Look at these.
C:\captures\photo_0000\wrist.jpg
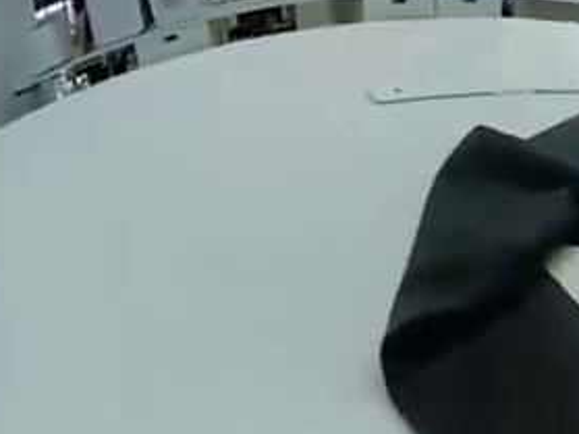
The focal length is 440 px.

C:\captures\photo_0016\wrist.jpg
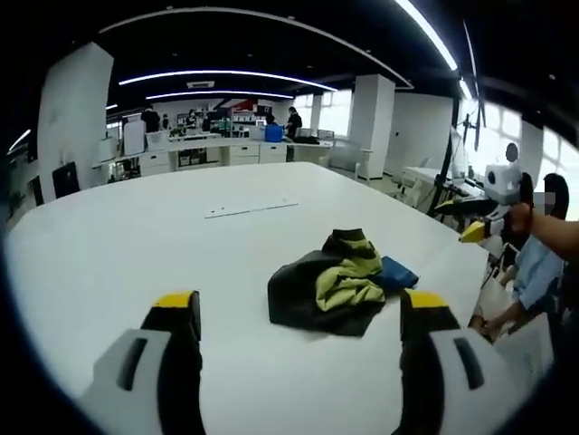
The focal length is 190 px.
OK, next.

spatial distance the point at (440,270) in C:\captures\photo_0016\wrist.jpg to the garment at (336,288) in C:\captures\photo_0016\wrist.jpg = 0.296 m.
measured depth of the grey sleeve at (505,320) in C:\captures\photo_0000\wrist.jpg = 0.163 m.
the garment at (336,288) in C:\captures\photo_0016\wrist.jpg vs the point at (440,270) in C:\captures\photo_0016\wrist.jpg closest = The garment at (336,288) in C:\captures\photo_0016\wrist.jpg.
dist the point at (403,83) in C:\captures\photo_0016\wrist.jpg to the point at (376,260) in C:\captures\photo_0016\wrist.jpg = 5.293 m.
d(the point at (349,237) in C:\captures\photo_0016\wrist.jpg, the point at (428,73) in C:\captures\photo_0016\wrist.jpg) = 4.738 m.
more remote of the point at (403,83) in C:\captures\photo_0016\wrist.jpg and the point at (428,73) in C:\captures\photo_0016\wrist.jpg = The point at (403,83) in C:\captures\photo_0016\wrist.jpg.
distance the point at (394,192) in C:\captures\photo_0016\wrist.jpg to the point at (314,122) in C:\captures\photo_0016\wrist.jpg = 4.052 m.
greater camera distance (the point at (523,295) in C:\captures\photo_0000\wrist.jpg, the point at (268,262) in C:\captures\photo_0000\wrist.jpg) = The point at (268,262) in C:\captures\photo_0000\wrist.jpg.
